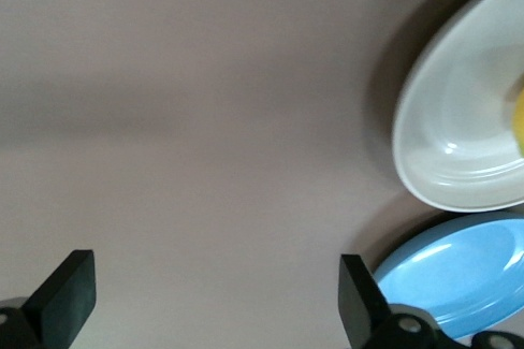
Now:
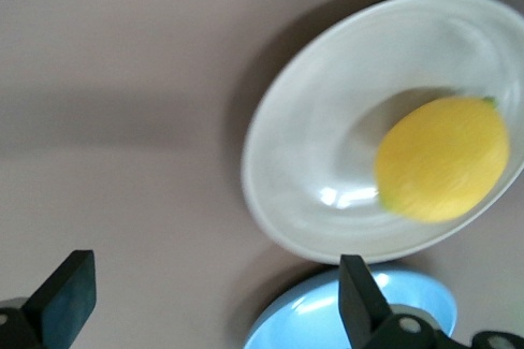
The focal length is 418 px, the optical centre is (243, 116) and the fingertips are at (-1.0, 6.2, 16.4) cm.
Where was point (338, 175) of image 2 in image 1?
[469, 129]
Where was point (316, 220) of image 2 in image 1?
[444, 172]
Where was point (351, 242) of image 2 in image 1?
[475, 191]
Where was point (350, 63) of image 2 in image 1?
[499, 21]
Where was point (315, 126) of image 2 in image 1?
[452, 83]
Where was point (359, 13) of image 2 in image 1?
out of view
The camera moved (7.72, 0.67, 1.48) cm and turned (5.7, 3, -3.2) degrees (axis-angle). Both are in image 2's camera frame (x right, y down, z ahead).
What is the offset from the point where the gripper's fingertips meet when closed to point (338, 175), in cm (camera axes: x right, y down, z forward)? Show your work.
Match in image 1: (469, 129)
Lens distortion: small
Corrected for the turn = (469, 129) rotated by (-5.7, -3, 3.2) degrees = (441, 182)
Parallax in x = 441 - 338 = 103 px
Pixels from centre = 441 - 243 = 198 px
Depth = (focal length * move right - pixels from centre * move ahead) / parallax = (418 * 7.72 - 198 * 1.48) / 103 = (3226.96 - 293.04) / 103 = 2933.92 / 103 = 28.5 cm
Right of the camera = (x - centre x) * depth / focal length = (338 - 243) * 28.5 / 418 = 6.5 cm
Down from the camera = (y - centre y) * depth / focal length = (175 - 116) * 28.5 / 418 = 4.0 cm
Offset = (right, down, depth) - fingertips = (6.5, 4.0, 28.5) - (-1.0, 6.2, 16.4) = (7.5, -2.2, 12.1) cm
Is that point where the fingertips would close? no
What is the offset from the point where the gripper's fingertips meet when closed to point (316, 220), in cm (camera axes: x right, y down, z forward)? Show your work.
Match in image 1: (444, 172)
Lens distortion: small
Corrected for the turn = (444, 172) rotated by (-5.7, -3, 3.2) degrees = (417, 224)
Parallax in x = 417 - 316 = 101 px
Pixels from centre = 417 - 243 = 174 px
Depth = (focal length * move right - pixels from centre * move ahead) / parallax = (418 * 7.72 - 174 * 1.48) / 101 = (3226.96 - 257.52) / 101 = 2969.44 / 101 = 29.4 cm
Right of the camera = (x - centre x) * depth / focal length = (316 - 243) * 29.4 / 418 = 5.1 cm
Down from the camera = (y - centre y) * depth / focal length = (220 - 116) * 29.4 / 418 = 7.3 cm
Offset = (right, down, depth) - fingertips = (5.1, 7.3, 29.4) - (-1.0, 6.2, 16.4) = (6.1, 1.1, 13.0) cm
Is that point where the fingertips would close? no
